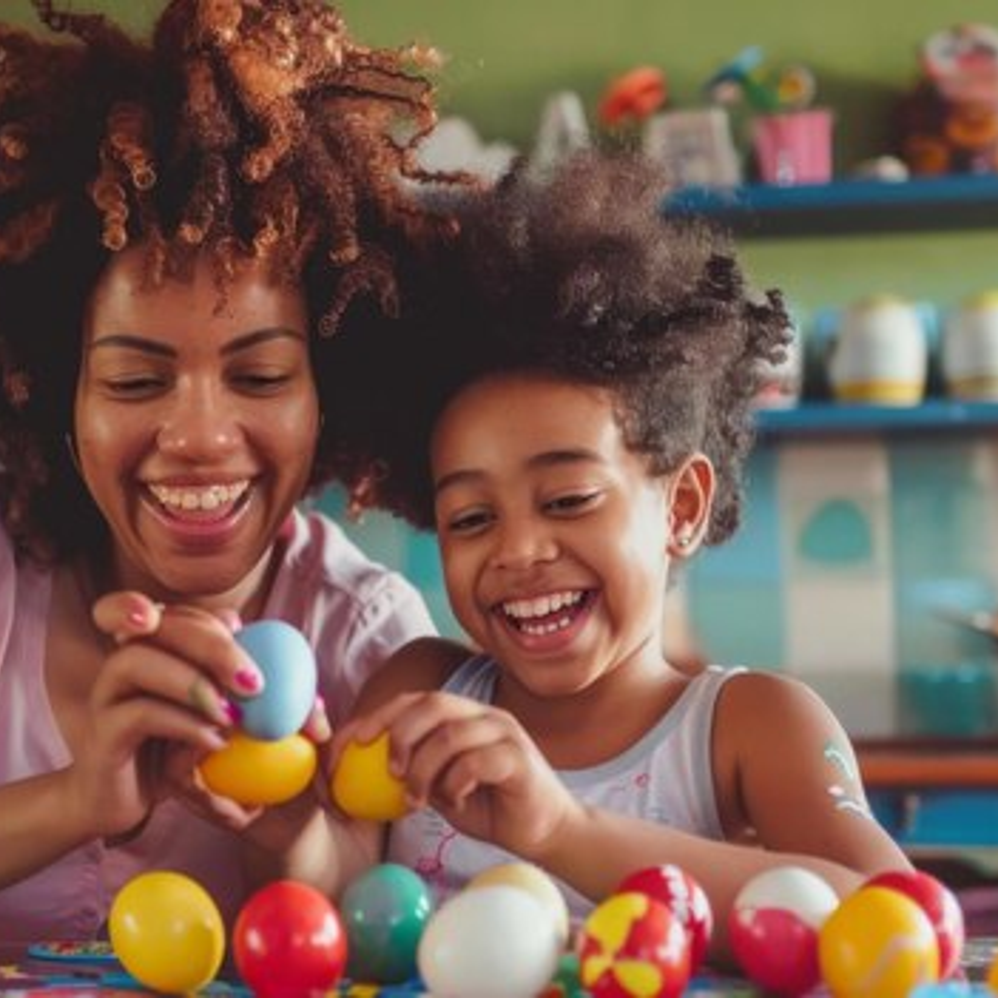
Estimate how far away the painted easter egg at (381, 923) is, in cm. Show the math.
Edges: (388, 862), (387, 984)
True span ≈ 5.9 cm
Span in pixels = √((388 - 387)² + (984 - 862)²) = 122 px
Focal length ≈ 1860 px
Distance = focal length · true span / span in pixels = 1860 · 5.9 / 122 = 90.0 cm
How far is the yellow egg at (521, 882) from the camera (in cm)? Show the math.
Edges: (475, 875), (570, 936)
True span ≈ 5.2 cm
Span in pixels = √((570 - 475)² + (936 - 875)²) = 113 px
Distance = focal length · true span / span in pixels = 1860 · 5.2 / 113 = 85.6 cm
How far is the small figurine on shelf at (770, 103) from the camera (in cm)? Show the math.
Edges: (742, 48), (823, 183)
True span ≈ 30.1 cm
Span in pixels = √((823 - 742)² + (183 - 48)²) = 157 px
Distance = focal length · true span / span in pixels = 1860 · 30.1 / 157 = 356.6 cm
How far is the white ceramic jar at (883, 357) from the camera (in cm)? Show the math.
Edges: (881, 294), (881, 406)
True span ≈ 20.5 cm
Span in pixels = 406 - 294 = 112 px
Distance = focal length · true span / span in pixels = 1860 · 20.5 / 112 = 340.4 cm
